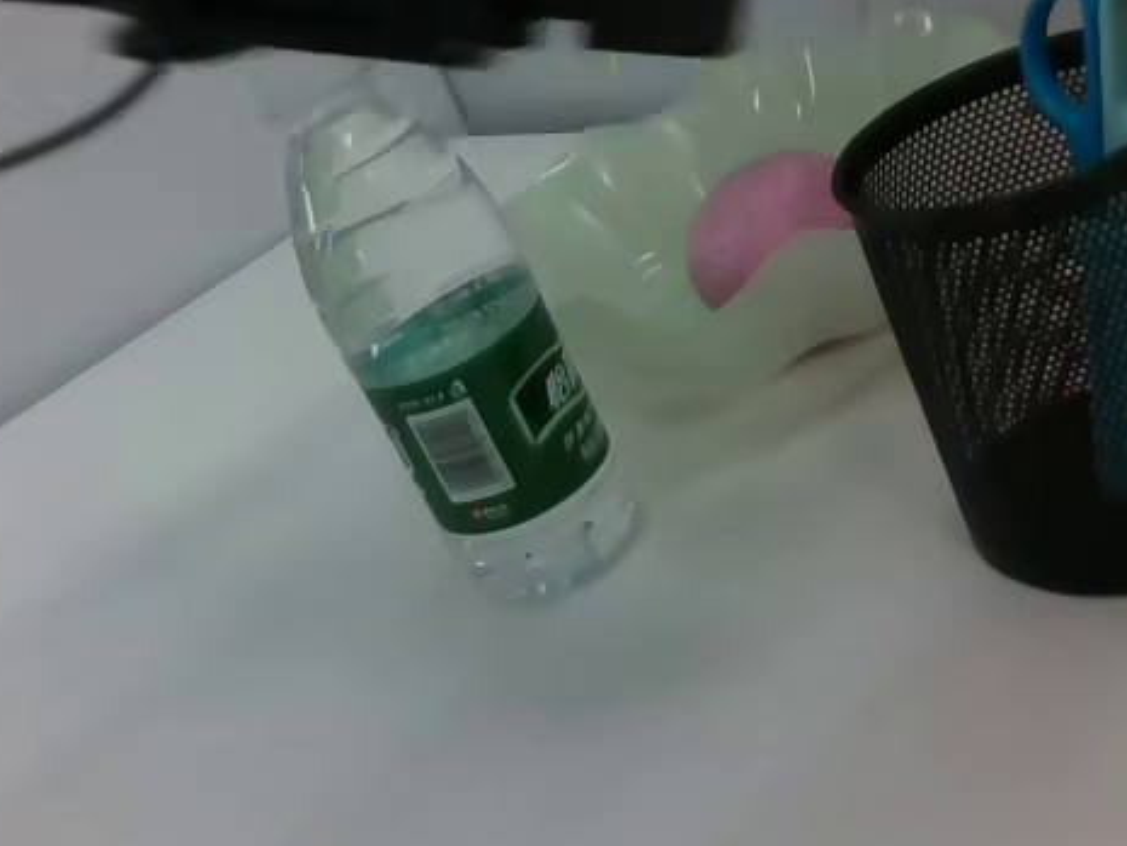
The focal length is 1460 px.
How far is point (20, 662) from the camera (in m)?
0.568
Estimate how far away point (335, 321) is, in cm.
41.2
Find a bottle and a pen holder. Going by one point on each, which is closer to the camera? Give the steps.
Bottle: at (464, 401), depth ≈ 40.6 cm
Pen holder: at (1067, 340), depth ≈ 30.9 cm
Depths: 30.9 < 40.6
Answer: pen holder
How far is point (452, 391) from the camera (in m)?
0.405
